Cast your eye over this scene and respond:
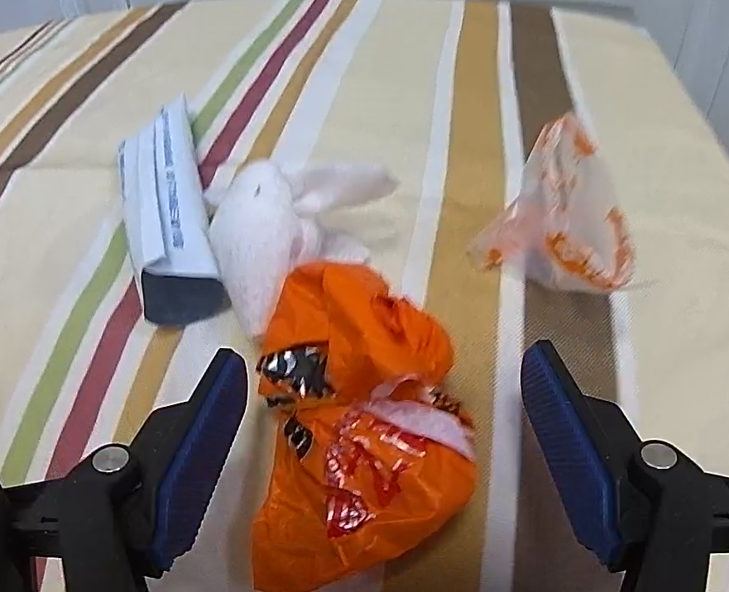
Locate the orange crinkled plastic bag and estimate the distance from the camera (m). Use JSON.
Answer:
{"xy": [360, 460], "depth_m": 0.098}

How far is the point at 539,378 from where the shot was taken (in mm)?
109

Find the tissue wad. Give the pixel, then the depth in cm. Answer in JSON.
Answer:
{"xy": [277, 220], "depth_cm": 14.5}

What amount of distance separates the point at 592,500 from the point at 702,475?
20 millimetres

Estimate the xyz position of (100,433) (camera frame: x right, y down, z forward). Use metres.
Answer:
(-0.083, 0.046, 0.141)

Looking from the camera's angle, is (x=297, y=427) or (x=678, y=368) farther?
(x=678, y=368)

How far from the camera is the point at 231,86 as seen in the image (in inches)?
9.99

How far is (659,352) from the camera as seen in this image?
0.140 meters

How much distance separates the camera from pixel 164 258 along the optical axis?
0.144 meters

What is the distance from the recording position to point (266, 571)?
101mm

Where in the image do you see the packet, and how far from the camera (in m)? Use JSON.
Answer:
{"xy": [165, 203], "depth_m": 0.161}

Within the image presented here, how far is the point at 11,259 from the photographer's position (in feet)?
0.622

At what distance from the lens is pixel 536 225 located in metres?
0.135

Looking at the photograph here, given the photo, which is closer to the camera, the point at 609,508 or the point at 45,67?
the point at 609,508

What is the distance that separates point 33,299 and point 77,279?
0.022 meters

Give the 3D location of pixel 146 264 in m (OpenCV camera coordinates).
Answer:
(-0.064, -0.008, 0.140)

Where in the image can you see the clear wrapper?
(567, 220)

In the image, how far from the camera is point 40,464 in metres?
0.135

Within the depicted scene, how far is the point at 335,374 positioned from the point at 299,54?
0.223m

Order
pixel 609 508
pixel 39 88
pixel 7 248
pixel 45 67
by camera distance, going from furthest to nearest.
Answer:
pixel 45 67 → pixel 39 88 → pixel 7 248 → pixel 609 508

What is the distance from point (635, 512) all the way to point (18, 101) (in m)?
0.401
